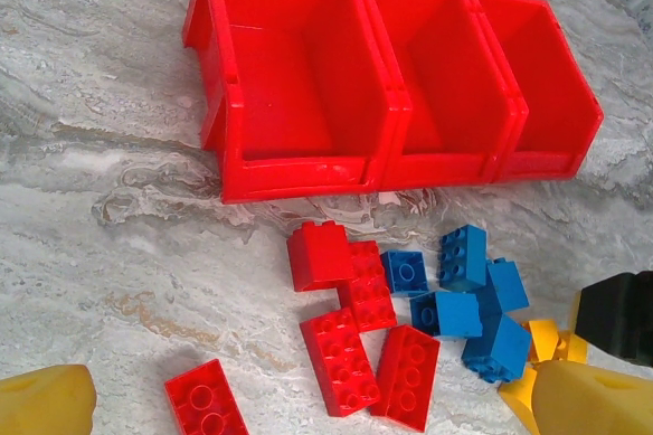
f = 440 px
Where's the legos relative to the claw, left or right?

Right.

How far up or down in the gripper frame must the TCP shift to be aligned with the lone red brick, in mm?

124 millimetres down.

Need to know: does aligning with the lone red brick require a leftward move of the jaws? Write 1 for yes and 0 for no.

1

